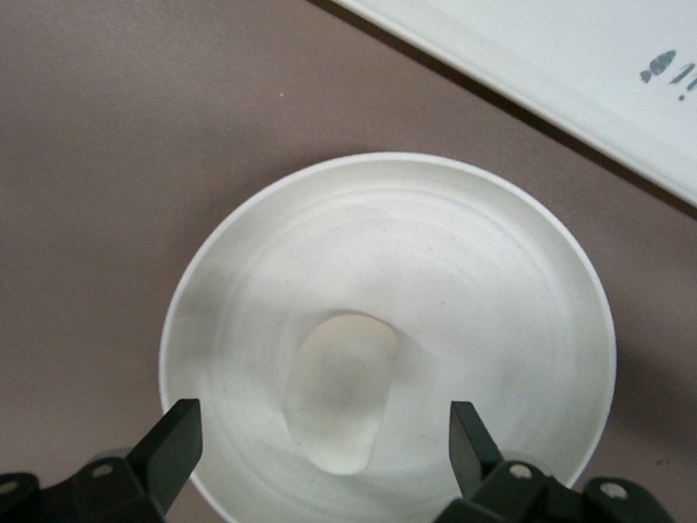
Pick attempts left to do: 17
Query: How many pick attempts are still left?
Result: There are 17 pick attempts left to do.
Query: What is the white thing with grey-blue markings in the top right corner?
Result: It is a flat white object with a straight raised edge, only partly in view, that looks like a tray.
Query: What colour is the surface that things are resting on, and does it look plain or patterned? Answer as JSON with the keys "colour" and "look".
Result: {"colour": "brown", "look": "plain"}
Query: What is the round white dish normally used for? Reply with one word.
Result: Serving
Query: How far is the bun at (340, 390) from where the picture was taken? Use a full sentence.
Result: In this image, the depth of the bun at (340, 390) is roughly 7.4in.
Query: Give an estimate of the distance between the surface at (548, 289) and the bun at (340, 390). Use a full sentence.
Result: In the real scene, the surface at (548, 289) and the bun at (340, 390) are separated by 4.0in, point to point.
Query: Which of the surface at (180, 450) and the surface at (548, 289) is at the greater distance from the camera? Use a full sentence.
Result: Out of the surface at (180, 450) and the surface at (548, 289), the one further from the camera is the surface at (548, 289).
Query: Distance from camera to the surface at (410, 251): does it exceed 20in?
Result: Nope.
